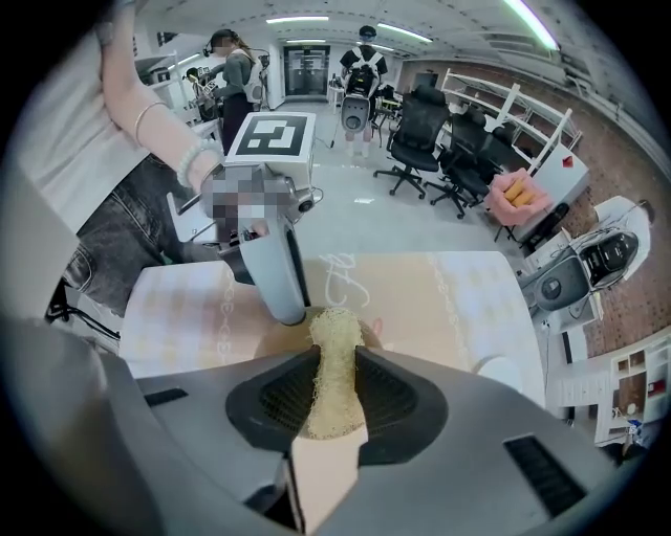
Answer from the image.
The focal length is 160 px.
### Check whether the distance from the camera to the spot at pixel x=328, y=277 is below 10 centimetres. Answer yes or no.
no

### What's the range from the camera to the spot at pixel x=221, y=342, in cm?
The spot at pixel x=221, y=342 sits about 16.3 centimetres away.

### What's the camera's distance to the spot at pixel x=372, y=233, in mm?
1390 millimetres from the camera.

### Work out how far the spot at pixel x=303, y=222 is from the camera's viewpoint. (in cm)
Roughly 138.2 centimetres from the viewpoint.

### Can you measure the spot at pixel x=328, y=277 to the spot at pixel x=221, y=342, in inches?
Straight line: 6.6 inches.

